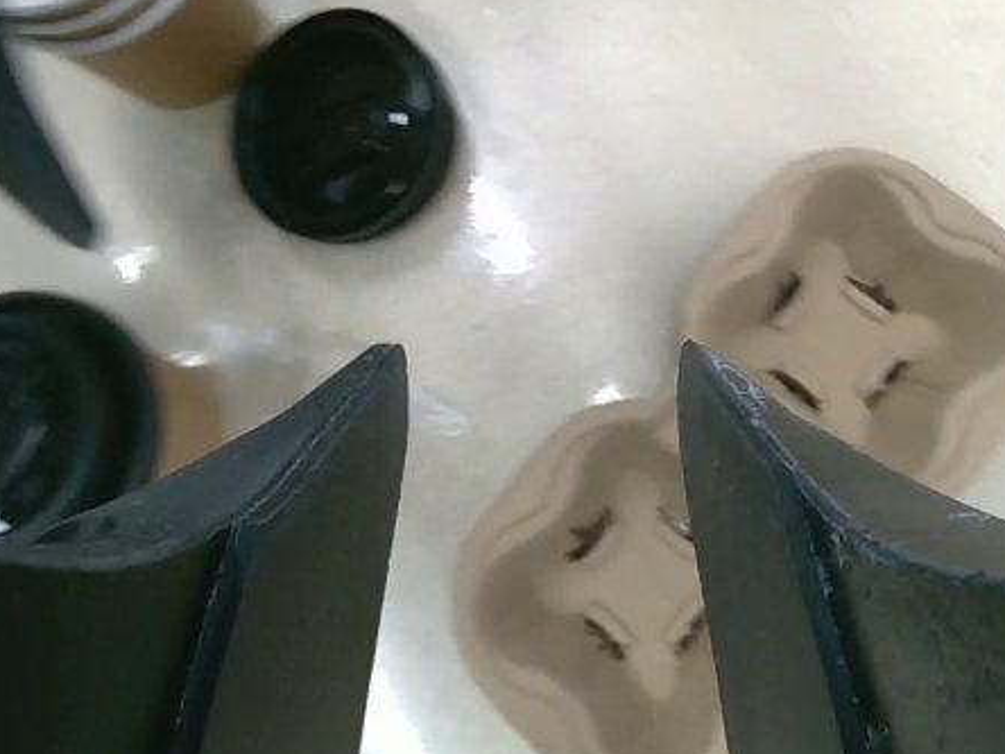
[request] How far does the loose lid @ (345, 121) lie from the point of view of this shot? Don't use digits.
[reply] thirty-five centimetres
[request] Judging by the image, how wide do you think the loose lid @ (345, 121) is? Don't use digits.
[reply] nine centimetres
